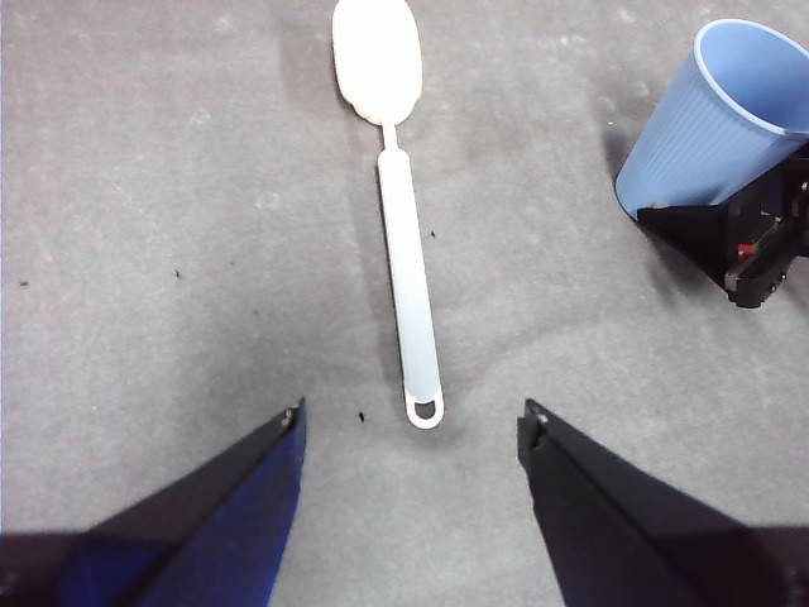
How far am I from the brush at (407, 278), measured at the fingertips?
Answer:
approx. 18.4 cm
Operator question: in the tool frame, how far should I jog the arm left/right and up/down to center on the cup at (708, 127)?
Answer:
15.1 cm right, then 5.3 cm up
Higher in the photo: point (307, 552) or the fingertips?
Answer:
the fingertips
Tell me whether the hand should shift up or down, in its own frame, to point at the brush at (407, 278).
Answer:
down
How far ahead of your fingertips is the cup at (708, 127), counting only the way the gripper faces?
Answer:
approx. 19.4 cm
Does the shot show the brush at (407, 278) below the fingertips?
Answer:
no
